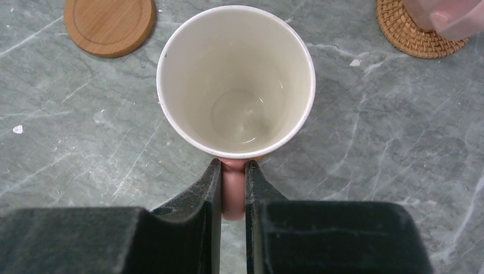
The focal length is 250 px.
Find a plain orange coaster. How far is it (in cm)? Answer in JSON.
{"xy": [108, 24], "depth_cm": 24.2}
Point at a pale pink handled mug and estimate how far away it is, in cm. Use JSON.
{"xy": [236, 77], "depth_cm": 19.1}
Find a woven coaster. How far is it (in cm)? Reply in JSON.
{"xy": [422, 44], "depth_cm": 23.4}
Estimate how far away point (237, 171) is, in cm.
13.6
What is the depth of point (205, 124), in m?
0.19
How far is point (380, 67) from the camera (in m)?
0.24
